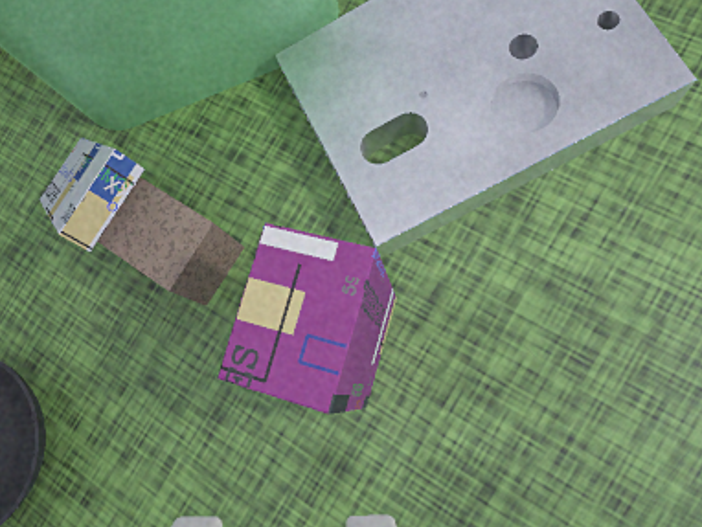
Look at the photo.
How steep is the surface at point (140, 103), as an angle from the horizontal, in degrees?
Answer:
90
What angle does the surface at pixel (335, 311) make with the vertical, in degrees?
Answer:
90
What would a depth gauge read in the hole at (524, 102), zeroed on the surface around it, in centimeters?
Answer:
0.9
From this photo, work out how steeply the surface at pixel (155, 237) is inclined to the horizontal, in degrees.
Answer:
0
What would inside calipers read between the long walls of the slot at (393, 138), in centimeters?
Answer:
2.5
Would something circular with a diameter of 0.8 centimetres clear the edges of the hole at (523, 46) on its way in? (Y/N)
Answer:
Y
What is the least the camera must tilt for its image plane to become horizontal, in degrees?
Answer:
16
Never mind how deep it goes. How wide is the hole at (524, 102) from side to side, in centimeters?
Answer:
4.1
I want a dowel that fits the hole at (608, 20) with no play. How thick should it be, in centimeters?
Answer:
1.3
